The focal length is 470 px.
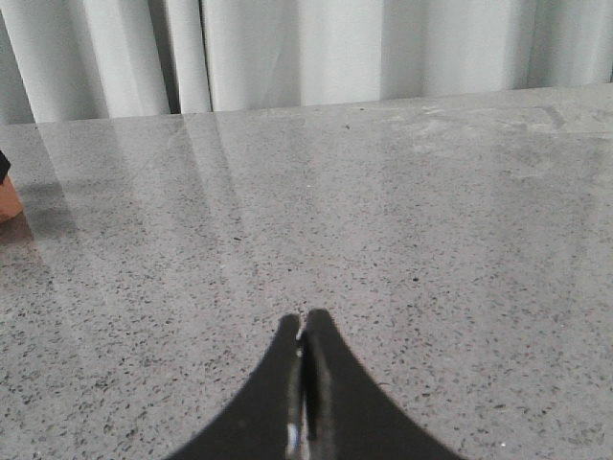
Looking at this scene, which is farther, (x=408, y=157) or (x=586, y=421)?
(x=408, y=157)

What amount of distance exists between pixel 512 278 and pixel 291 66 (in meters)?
0.462

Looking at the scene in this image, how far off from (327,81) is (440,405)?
51.8 centimetres

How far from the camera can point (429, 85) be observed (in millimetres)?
641

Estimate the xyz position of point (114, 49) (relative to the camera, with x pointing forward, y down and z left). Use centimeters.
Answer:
(62.0, -22.1, 24.6)

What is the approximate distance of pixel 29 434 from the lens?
19.5 centimetres

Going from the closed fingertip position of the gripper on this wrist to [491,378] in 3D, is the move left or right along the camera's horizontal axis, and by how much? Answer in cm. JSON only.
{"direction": "right", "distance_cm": 7.7}

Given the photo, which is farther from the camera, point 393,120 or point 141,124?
point 141,124

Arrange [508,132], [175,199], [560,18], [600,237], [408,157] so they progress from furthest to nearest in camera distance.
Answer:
1. [560,18]
2. [508,132]
3. [408,157]
4. [175,199]
5. [600,237]

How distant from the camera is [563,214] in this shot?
0.321 m

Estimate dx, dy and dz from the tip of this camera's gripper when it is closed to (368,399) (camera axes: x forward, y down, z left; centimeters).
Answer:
(-4.1, -0.3, -0.7)

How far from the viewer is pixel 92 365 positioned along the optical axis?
22.8 cm

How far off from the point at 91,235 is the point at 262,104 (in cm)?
36.5

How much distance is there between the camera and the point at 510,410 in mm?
186

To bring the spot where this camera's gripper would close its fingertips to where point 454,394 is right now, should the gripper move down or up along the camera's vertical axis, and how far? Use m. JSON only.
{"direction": "down", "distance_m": 0.040}

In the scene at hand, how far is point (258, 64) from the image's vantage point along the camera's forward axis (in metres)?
0.632

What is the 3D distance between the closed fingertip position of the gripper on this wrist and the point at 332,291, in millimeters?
149

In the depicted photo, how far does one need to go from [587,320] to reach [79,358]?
0.808 feet

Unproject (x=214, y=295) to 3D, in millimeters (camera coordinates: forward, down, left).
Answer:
(270, 44, 51)

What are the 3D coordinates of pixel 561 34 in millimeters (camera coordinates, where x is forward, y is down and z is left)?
(605, -235, -329)

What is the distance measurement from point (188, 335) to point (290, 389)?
0.572ft

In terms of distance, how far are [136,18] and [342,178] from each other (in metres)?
0.383

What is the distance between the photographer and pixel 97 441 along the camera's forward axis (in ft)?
0.622

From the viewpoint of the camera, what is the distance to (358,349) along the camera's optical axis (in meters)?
0.223

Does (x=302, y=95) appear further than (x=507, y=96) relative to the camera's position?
Yes

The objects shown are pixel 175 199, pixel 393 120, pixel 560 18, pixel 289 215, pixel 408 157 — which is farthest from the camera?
pixel 560 18

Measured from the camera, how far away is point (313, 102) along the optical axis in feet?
2.147
